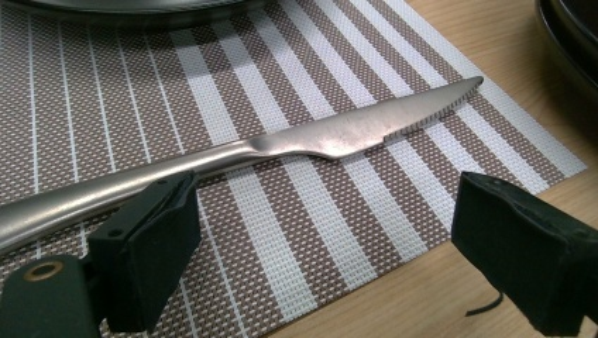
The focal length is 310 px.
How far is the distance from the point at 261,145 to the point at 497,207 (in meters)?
0.082

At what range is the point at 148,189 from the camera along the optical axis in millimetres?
78

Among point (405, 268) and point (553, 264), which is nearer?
point (553, 264)

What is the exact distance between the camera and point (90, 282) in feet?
0.193

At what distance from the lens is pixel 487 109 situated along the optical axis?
153mm

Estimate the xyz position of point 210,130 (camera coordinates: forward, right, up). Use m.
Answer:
(0.130, -0.037, 0.016)

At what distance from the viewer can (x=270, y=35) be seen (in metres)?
0.169

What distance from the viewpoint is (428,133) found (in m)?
0.141

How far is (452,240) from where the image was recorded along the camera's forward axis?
106 mm

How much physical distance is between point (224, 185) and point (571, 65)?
0.162 metres

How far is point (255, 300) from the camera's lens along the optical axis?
0.096 metres

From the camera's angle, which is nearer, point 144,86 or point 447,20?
point 144,86

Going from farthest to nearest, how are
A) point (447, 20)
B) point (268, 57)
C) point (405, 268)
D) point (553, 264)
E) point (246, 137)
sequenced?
1. point (447, 20)
2. point (268, 57)
3. point (246, 137)
4. point (405, 268)
5. point (553, 264)

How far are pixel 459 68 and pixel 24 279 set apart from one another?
0.195 meters

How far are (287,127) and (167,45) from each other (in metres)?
0.080

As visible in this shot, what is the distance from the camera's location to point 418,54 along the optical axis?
0.173 meters

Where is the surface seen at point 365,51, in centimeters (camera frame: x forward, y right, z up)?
(16.9, 3.7, 6.5)

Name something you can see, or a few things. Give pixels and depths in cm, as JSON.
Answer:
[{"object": "striped placemat", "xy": [296, 233], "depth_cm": 10.9}, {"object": "table knife", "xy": [339, 138], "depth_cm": 13.0}]
